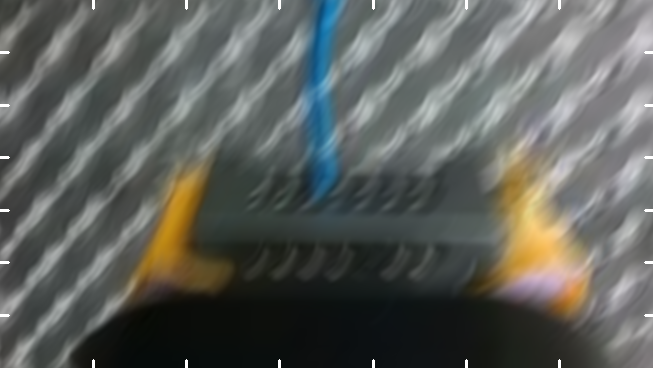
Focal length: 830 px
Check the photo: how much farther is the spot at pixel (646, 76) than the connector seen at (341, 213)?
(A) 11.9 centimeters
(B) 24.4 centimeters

A

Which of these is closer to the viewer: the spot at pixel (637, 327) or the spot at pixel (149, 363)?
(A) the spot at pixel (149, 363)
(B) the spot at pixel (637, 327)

A

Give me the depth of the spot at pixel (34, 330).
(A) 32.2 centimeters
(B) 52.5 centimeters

A

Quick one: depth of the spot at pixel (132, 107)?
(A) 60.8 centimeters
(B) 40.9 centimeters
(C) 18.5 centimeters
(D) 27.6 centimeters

D

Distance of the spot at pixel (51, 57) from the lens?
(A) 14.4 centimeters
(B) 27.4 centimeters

B

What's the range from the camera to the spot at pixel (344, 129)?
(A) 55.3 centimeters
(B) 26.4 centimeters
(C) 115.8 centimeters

B

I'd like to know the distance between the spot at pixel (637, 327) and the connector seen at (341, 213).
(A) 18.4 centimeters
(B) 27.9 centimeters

A

